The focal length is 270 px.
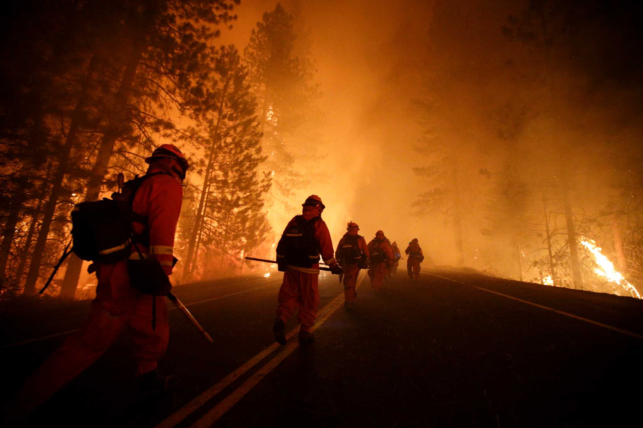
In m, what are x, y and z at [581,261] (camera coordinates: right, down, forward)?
(24.59, 4.51, 25.19)

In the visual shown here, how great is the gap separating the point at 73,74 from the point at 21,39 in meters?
1.31

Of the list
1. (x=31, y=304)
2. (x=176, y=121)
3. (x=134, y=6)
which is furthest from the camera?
(x=176, y=121)

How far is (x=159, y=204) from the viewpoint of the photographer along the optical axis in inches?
95.5

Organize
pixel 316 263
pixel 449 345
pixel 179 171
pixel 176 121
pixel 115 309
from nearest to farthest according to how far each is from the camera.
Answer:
pixel 115 309 < pixel 179 171 < pixel 449 345 < pixel 316 263 < pixel 176 121

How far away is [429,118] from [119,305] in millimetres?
30743

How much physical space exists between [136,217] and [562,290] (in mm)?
12279

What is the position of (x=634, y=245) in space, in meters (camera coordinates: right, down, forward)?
(20.93, 2.08, 17.84)

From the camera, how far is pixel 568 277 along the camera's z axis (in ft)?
89.7

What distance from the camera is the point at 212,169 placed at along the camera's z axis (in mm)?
15219

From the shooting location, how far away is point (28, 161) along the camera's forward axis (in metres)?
7.70

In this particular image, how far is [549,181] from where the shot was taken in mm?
24578

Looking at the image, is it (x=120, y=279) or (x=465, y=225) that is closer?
(x=120, y=279)

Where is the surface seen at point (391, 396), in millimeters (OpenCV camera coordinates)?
(629, 1628, 2381)

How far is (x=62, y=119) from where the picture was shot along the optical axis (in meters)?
8.45

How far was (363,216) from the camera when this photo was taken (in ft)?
210

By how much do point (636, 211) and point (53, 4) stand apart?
101 ft

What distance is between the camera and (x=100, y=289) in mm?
2234

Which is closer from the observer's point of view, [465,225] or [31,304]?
[31,304]

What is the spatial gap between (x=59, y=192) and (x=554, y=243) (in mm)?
35901

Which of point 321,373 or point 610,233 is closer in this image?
point 321,373

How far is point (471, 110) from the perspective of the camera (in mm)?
25844

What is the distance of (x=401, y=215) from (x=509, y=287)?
150 ft
